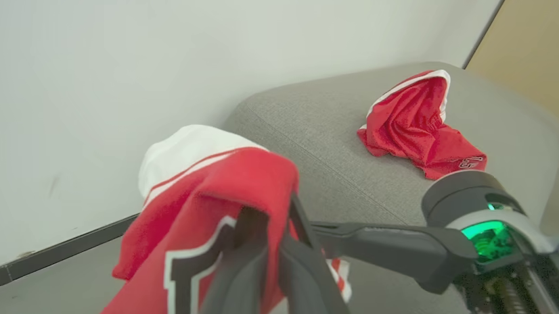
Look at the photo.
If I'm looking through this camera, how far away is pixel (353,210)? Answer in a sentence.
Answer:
The camera is 0.485 metres from pixel (353,210).
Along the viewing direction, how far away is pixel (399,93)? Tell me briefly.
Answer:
0.498 metres.
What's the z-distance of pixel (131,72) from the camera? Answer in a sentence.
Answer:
The depth is 0.488 metres.
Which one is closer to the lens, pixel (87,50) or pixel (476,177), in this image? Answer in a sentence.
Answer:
That's pixel (476,177).
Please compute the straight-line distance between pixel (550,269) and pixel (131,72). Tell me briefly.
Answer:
About 0.515 metres, straight-line.
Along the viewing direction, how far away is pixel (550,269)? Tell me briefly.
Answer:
About 0.127 metres.
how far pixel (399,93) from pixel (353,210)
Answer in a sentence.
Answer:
They're about 0.188 metres apart.
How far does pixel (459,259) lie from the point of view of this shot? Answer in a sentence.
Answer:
The camera is 0.134 metres from pixel (459,259).
